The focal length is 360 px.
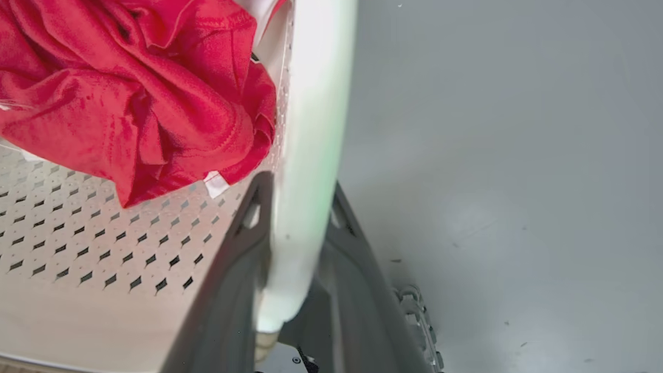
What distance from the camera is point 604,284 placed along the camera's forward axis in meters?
0.306

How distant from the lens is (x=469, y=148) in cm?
27.5

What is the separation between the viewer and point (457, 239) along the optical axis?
11.95 inches

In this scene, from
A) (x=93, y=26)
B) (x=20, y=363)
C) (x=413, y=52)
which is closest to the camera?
(x=20, y=363)

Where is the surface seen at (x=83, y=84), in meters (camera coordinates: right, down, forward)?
(-0.127, -0.052, 0.169)

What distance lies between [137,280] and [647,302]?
0.370 m

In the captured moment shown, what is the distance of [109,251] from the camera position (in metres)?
0.185

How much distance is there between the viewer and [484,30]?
244 mm

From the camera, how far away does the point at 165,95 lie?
0.173m

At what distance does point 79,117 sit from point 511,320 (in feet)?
1.156

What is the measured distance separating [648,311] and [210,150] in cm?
35.7

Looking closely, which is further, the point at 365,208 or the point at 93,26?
the point at 365,208

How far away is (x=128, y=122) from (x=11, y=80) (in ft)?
0.202

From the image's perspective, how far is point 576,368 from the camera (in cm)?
34.0

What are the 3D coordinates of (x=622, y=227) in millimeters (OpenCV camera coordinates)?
(212, 30, 287)

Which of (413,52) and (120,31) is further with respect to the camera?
(413,52)

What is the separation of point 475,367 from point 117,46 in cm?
37.9

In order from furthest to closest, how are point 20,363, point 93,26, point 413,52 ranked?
1. point 413,52
2. point 93,26
3. point 20,363

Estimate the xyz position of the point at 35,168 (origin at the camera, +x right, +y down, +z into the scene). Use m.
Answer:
(-0.189, -0.011, 0.210)

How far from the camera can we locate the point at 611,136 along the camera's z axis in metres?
0.263

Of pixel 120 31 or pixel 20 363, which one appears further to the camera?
pixel 120 31

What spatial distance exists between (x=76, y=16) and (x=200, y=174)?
10.3 centimetres

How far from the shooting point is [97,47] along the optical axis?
163 millimetres
